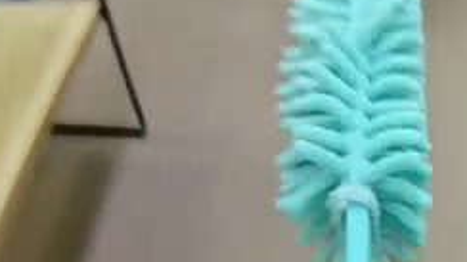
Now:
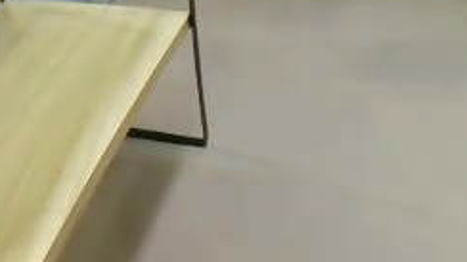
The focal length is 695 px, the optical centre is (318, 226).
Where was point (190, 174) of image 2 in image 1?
[129, 171]
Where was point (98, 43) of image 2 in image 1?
[5, 52]
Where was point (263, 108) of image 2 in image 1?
[204, 84]
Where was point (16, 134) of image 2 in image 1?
out of view
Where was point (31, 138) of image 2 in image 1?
out of view
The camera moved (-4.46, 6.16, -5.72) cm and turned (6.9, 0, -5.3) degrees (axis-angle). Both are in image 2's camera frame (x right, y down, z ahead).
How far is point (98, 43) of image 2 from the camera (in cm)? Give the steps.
In image 1: (5, 52)
Lens distortion: too large to triangulate
Depth ≈ 57.4 cm
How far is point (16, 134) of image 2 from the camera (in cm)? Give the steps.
In image 1: out of view, so can't triangulate
Depth ≈ 49.3 cm
